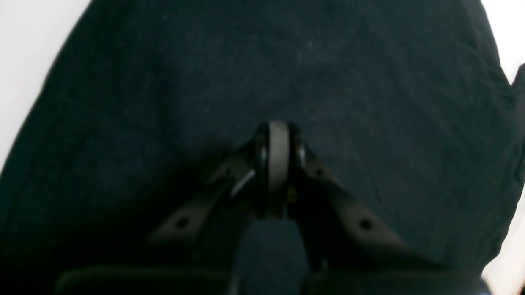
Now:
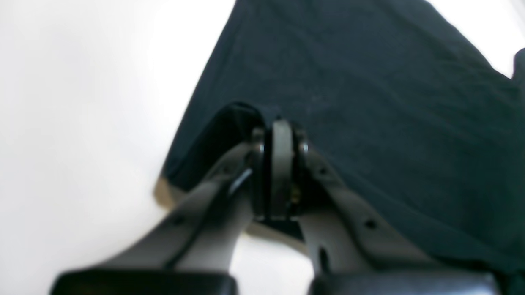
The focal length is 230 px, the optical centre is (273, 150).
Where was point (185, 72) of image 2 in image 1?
out of view
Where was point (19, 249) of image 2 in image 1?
out of view
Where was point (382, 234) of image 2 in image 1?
on the gripper
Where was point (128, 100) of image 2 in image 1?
out of view
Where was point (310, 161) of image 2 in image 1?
on the gripper
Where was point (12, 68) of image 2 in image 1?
out of view
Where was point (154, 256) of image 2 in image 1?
on the gripper
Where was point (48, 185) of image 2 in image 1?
out of view
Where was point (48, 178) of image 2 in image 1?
out of view
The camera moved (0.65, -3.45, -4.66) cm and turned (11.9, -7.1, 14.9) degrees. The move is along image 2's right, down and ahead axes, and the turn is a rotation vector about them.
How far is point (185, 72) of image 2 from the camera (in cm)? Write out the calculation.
In image 1: out of view, so can't triangulate
Estimated depth ≈ 18.0 cm
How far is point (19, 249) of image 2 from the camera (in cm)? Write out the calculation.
In image 1: out of view, so can't triangulate
Estimated depth ≈ 13.1 cm
